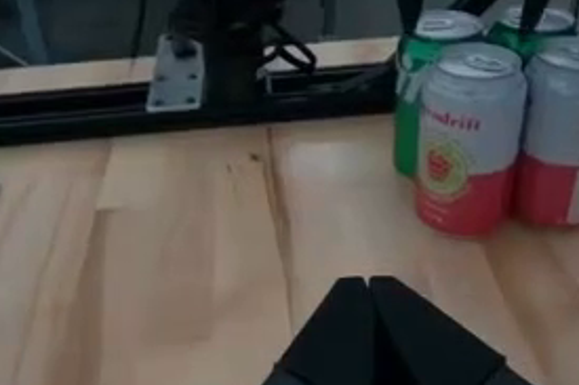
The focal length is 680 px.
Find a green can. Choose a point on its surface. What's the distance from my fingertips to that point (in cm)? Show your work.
Where the fingertips would meet: pixel (358, 311), depth ~ 11.0 cm
Green can: pixel (447, 28), depth ~ 47.8 cm
Forward = object depth - fingertip depth = 47.8 - 11.0 = 36.8 cm
Right of the fingertips ~ 9.7 cm
Down from the fingertips ~ -13.4 cm
Distance = sqrt(forward**2 + right**2 + down**2) = sqrt(36.8**2 + 9.7**2 + (-13.4)**2) = 40.3 cm
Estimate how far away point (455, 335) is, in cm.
8.2
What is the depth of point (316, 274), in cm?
45.7
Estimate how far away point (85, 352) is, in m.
0.407
